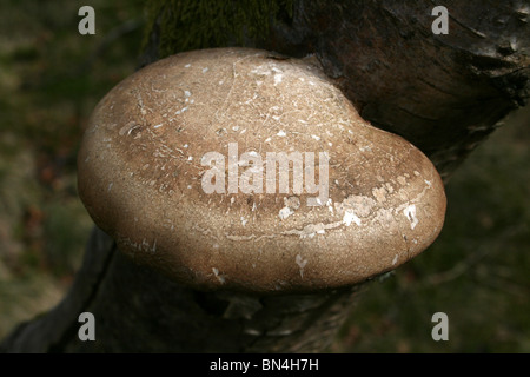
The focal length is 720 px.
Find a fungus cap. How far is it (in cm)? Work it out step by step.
Location: (254, 176)
Edges: (85, 140), (442, 218)
Span in pixels = sqrt((442 - 85)**2 + (218 - 140)**2) = 365 px
Actual span ~ 14.5 cm
Depth = focal length * actual span / span in pixels = 720 * 14.5 / 365 = 28.6 cm
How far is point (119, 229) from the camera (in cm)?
28.7
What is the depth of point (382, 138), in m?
0.302
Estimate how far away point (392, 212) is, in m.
0.284
